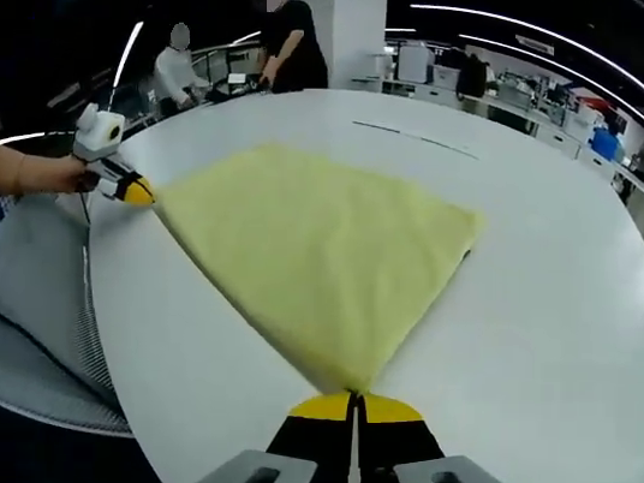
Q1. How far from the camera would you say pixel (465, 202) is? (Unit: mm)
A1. Depth: 261 mm.

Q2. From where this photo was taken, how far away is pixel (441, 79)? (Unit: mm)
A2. 1843 mm from the camera.

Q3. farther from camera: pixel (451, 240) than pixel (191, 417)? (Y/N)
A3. Y.

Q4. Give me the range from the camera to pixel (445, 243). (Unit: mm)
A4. It's about 196 mm away.

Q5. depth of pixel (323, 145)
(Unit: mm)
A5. Depth: 410 mm.

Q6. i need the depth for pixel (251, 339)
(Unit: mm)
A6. Roughly 148 mm.

